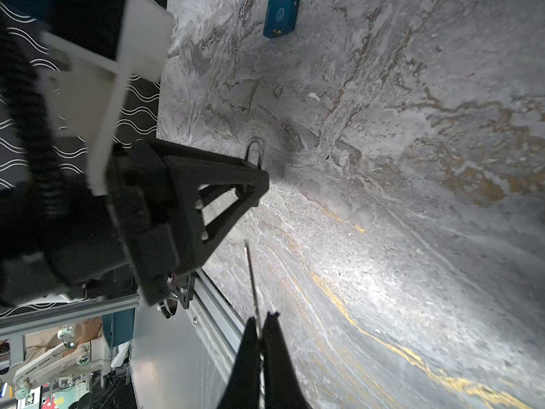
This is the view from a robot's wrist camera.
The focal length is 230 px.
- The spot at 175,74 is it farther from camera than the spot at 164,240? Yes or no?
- Yes
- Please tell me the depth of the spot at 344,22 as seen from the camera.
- 17.6 cm
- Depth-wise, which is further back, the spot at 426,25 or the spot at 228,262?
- The spot at 228,262
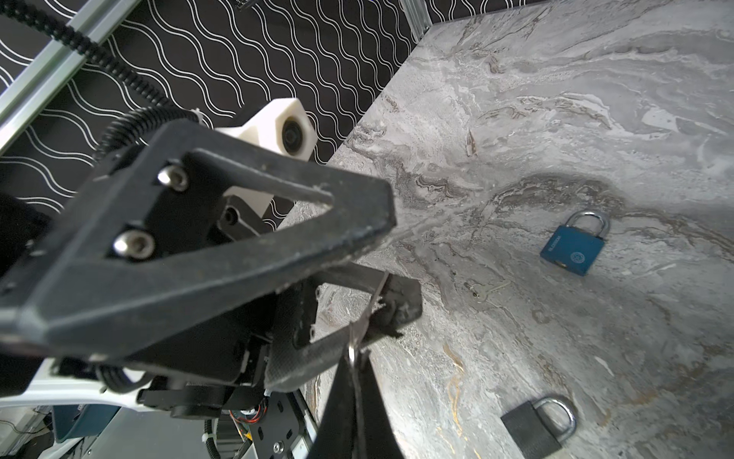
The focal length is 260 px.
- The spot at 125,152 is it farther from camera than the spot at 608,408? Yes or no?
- No
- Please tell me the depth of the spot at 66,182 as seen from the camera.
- 39.7 cm
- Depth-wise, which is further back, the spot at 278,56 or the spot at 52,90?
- The spot at 278,56
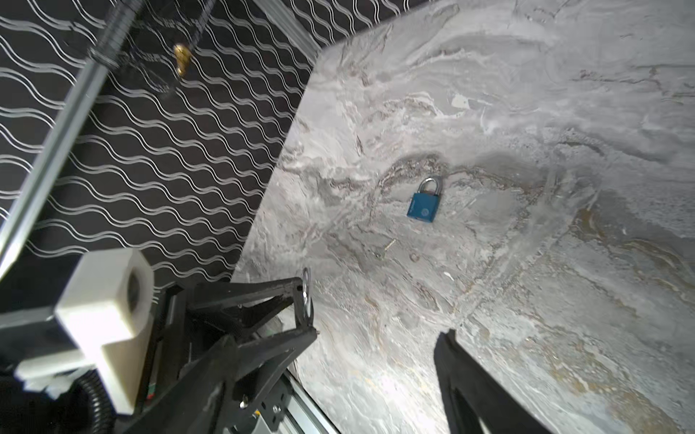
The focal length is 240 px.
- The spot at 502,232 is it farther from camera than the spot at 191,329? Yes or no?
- Yes
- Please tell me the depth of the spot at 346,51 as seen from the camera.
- 62.8 cm
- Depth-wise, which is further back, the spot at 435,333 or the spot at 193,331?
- The spot at 435,333
